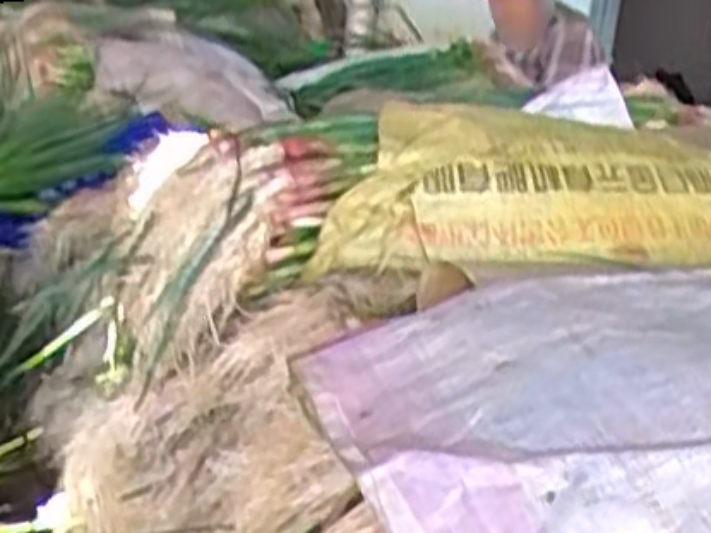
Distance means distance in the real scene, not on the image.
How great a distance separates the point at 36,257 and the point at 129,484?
26.06 inches

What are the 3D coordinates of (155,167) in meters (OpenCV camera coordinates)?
(-0.247, -0.122, 1.316)

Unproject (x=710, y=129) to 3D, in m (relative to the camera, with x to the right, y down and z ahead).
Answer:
(0.639, -0.247, 1.946)

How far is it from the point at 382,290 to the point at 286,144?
0.15m

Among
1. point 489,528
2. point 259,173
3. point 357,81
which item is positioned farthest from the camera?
point 357,81

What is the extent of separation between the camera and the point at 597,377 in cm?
58.5

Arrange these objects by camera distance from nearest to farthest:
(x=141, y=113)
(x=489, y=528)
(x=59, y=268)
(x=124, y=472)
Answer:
1. (x=489, y=528)
2. (x=124, y=472)
3. (x=59, y=268)
4. (x=141, y=113)

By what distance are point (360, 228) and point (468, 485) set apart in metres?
0.39

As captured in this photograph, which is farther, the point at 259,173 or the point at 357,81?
the point at 357,81

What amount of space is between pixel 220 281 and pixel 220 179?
0.09 m

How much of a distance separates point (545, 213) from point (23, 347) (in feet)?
2.54

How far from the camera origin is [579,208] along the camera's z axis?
917 millimetres

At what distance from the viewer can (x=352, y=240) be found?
88.5 centimetres

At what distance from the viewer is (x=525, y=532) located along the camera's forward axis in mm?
506

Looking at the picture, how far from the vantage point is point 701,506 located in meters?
0.51

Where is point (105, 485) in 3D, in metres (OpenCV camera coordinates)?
(-0.234, 0.205, 0.998)

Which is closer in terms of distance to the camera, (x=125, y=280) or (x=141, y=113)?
(x=125, y=280)

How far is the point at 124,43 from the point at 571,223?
1055mm

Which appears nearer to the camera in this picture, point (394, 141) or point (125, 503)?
point (394, 141)

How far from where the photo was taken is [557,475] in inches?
20.44

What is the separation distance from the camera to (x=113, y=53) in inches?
66.57

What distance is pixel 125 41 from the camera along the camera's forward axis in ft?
5.74

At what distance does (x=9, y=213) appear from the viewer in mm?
1698
